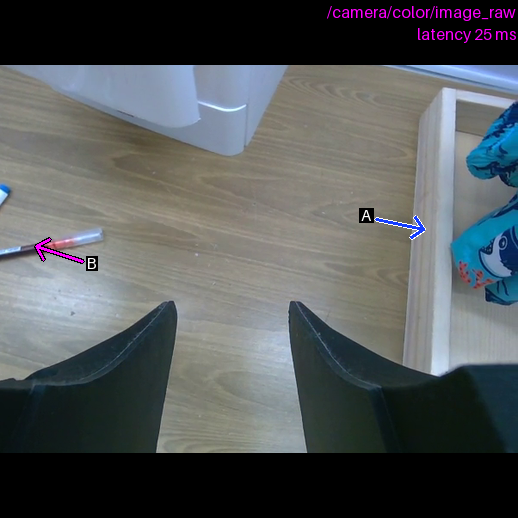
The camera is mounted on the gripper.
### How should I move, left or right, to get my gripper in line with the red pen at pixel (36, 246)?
Left

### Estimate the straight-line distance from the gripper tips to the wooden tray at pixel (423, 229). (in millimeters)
Around 294 mm

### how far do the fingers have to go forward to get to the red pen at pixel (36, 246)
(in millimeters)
Around 165 mm

